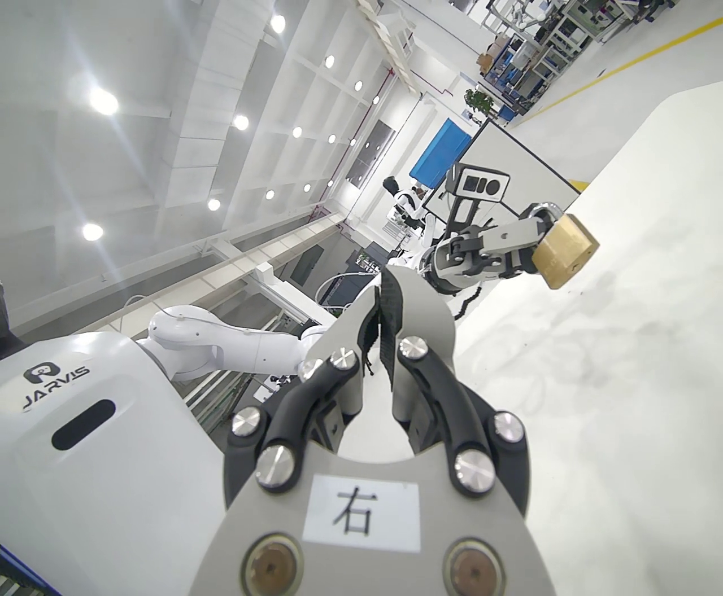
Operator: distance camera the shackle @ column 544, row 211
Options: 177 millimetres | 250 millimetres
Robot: 250 millimetres
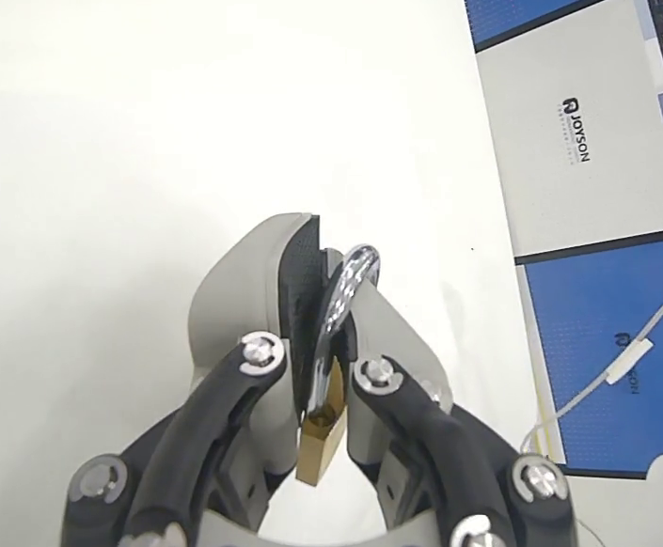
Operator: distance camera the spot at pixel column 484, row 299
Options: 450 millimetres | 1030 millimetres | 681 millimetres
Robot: 450 millimetres
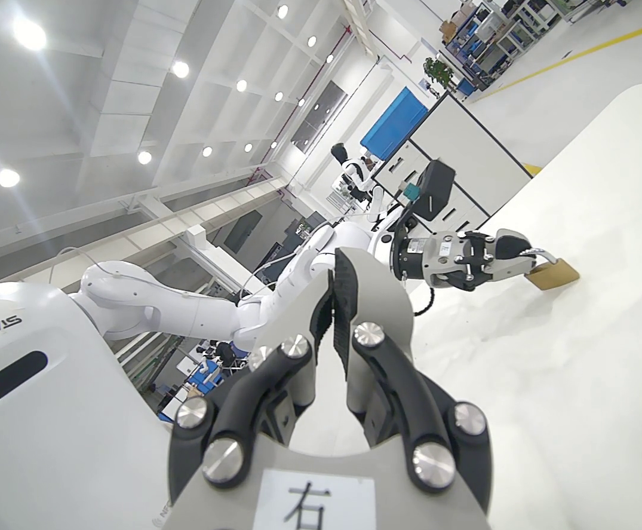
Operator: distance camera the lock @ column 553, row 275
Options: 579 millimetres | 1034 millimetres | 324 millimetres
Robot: 324 millimetres
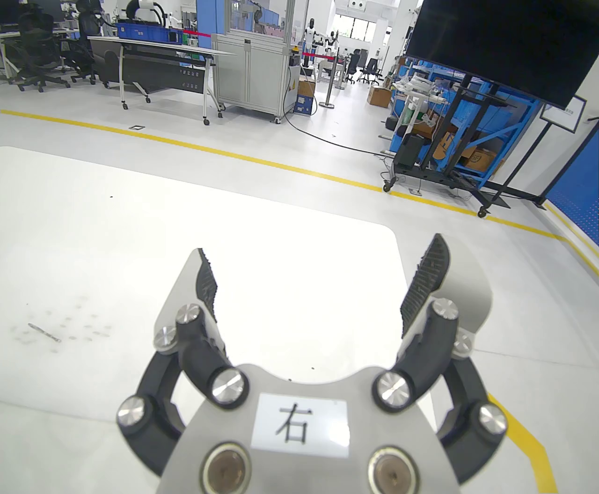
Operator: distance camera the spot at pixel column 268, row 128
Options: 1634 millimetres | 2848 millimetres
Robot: 2848 millimetres
